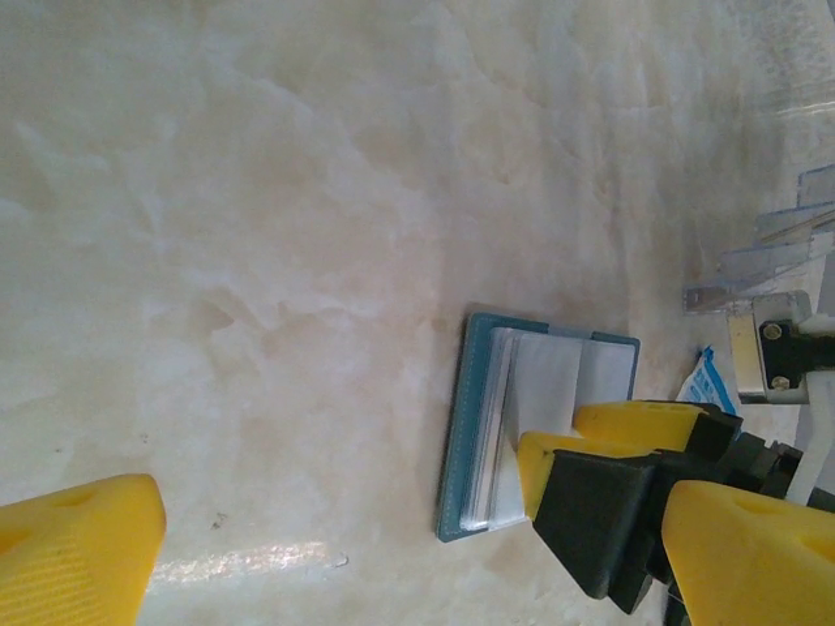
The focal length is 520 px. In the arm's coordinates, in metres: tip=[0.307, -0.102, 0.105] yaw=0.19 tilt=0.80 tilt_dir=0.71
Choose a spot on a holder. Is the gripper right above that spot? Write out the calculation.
Holder: at (470, 431)
Where the gripper would land: (218, 405)
Error right in the picture ≈ 0.110 m
Error up in the picture ≈ -0.029 m
Picture right, in the arm's axes = (cos(yaw), sin(yaw)) = (cos(0.19), sin(0.19)) = (0.982, 0.189)
Picture up, in the arm's axes = (-sin(yaw), cos(yaw)) = (-0.189, 0.982)
Move = error right × picture right + error up × picture up = 0.110 × (0.982, 0.189) + (-0.029) × (-0.189, 0.982) = (0.114, -0.008) m
Target = tip + move = (0.307, -0.102) + (0.114, -0.008) = (0.421, -0.110) m
Length of the move = √(0.114² + (-0.008)²) = 0.114 m
Lined up (within 0.02 m)? 0.114 ≥ 0.02, so no
